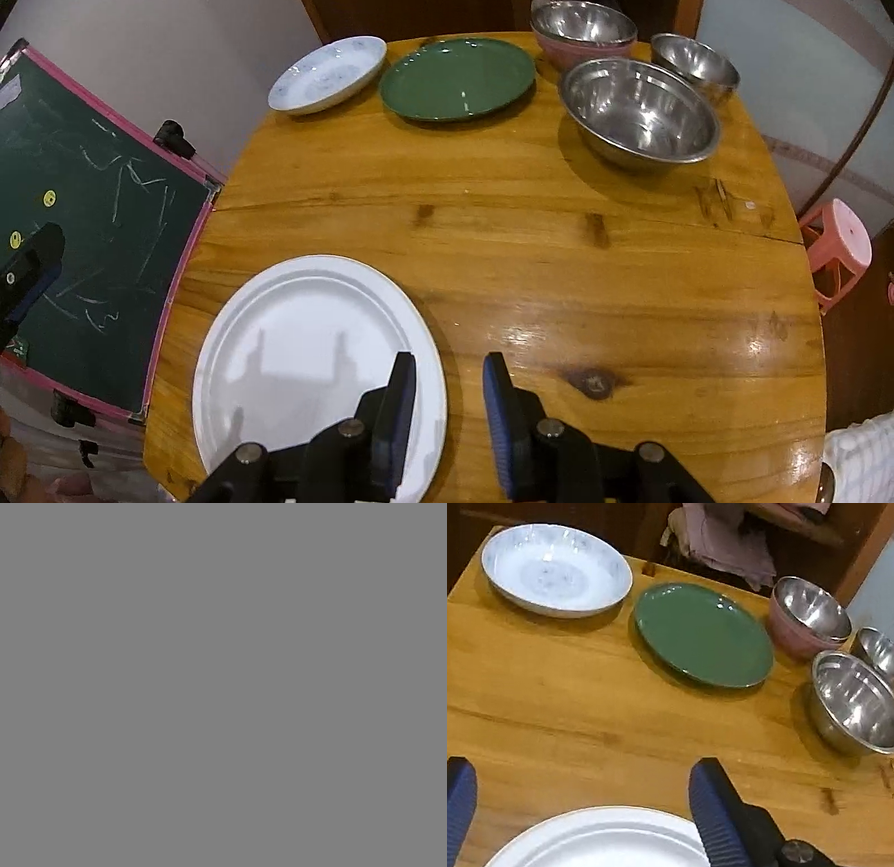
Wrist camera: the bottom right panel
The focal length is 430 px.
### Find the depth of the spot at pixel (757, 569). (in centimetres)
Around 116.0 cm

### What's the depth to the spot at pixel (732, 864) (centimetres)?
Around 9.2 cm

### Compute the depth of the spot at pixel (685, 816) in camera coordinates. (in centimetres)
Around 34.4 cm

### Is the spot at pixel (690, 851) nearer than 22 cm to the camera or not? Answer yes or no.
No

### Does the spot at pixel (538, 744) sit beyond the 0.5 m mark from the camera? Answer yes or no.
No

